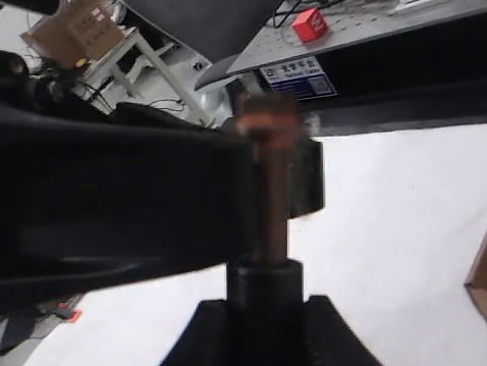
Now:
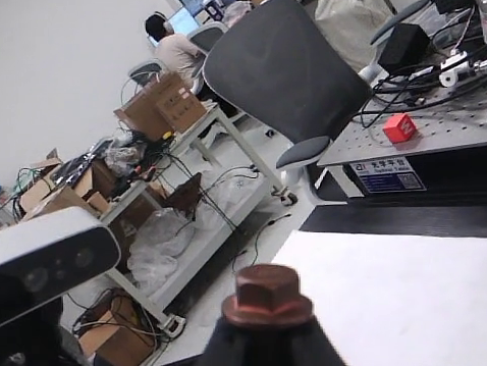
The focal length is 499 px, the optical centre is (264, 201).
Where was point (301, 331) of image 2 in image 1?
on the gripper
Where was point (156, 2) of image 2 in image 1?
out of view
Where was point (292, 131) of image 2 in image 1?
[209, 46]
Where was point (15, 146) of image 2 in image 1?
out of view
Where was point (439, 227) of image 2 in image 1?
[347, 125]
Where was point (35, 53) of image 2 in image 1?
out of view
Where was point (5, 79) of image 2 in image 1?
out of view
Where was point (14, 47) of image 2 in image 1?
out of view
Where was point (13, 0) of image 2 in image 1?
out of view
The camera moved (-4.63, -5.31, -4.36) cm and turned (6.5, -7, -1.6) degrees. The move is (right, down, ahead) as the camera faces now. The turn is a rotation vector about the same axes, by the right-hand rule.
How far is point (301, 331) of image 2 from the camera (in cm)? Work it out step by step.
Match in image 1: it moves with the camera, so can't triangulate
Depth: about 10.3 cm
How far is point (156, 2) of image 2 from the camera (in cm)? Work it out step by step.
Match in image 1: out of view, so can't triangulate
Depth: about 411.3 cm
